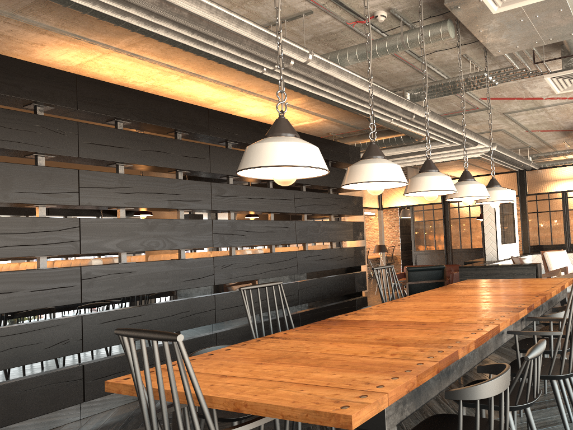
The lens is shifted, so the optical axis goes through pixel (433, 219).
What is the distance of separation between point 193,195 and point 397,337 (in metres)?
3.32

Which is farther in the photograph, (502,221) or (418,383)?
(502,221)

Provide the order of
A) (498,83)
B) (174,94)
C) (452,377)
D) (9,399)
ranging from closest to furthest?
1. (452,377)
2. (9,399)
3. (498,83)
4. (174,94)

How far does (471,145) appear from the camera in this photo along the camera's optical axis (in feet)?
24.4

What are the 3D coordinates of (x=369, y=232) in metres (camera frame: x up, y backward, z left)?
(-0.49, -18.33, 2.54)

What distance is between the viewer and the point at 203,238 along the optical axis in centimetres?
469

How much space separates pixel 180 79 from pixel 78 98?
133 cm

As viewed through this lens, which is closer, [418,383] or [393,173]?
[418,383]

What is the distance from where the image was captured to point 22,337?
3320mm

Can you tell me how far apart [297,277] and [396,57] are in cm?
300

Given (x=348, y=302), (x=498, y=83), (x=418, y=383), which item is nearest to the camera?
(x=418, y=383)

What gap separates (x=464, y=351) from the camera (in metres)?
2.01

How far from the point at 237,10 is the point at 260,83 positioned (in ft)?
5.43

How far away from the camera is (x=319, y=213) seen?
630 centimetres

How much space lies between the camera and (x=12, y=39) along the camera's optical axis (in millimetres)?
3847

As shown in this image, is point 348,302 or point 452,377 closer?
point 452,377

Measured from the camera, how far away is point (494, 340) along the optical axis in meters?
2.49

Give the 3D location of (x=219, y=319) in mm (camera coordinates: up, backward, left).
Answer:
(-1030, -4783, 2206)

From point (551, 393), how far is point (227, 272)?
3.45 m

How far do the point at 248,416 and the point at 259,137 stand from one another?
12.8 ft

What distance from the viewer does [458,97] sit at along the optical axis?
243 inches

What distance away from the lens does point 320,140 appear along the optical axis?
21.1 feet

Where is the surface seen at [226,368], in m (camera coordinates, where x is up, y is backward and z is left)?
(-0.59, -1.85, 0.82)
